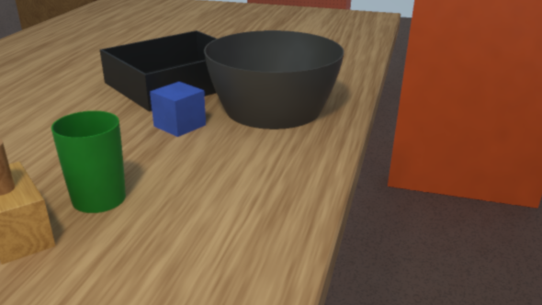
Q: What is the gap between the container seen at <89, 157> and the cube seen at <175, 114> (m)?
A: 0.096 m
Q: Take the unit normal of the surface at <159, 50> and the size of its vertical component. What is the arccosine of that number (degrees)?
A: 90 degrees
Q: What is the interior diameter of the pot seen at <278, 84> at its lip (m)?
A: 0.136 m
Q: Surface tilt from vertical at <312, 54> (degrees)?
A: 14 degrees
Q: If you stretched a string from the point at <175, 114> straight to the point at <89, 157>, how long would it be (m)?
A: 0.140 m
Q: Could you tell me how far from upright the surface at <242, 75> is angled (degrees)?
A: 7 degrees
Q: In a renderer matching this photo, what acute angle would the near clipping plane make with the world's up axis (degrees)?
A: 28 degrees
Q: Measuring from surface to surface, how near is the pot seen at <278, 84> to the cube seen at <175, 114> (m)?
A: 0.014 m
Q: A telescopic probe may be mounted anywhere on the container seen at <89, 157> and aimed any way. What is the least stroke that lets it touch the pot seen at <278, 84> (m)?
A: 0.131 m
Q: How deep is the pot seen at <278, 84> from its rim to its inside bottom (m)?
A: 0.062 m
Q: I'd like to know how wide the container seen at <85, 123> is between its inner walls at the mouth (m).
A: 0.045 m
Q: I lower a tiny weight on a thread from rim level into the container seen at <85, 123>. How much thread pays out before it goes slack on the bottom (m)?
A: 0.061 m
